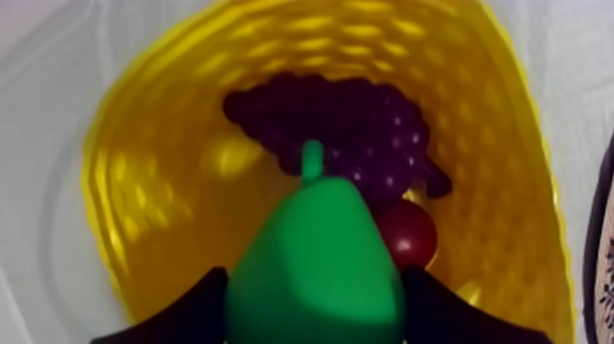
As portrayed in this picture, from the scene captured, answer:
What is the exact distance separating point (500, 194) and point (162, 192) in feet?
0.61

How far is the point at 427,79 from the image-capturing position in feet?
0.59

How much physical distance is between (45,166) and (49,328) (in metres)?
0.19

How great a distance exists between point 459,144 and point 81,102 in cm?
30.0

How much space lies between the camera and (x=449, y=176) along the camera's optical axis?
0.658 ft

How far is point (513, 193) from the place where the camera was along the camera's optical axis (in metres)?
0.15

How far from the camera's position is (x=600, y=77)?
216 mm

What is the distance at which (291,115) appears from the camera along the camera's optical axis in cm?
20.4

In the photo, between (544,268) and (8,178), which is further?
(8,178)

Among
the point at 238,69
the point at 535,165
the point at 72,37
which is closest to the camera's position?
the point at 535,165

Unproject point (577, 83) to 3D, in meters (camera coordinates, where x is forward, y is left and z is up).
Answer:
(0.220, -0.223, 0.075)

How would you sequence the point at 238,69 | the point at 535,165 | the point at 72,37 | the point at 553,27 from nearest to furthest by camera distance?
the point at 535,165
the point at 238,69
the point at 553,27
the point at 72,37

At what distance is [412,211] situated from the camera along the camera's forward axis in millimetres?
200

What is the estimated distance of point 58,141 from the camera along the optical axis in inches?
10.70

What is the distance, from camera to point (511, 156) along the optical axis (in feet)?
0.49

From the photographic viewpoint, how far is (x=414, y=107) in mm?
199

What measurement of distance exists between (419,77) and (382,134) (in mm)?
39

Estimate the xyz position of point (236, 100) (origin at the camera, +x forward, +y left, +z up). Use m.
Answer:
(0.207, 0.042, 0.045)

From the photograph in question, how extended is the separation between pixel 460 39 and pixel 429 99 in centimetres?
4.7

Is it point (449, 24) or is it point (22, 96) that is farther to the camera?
point (22, 96)

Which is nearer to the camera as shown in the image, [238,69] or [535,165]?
[535,165]

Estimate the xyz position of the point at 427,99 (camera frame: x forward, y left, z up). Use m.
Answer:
(0.189, -0.068, 0.043)

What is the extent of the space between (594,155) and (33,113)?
519 millimetres
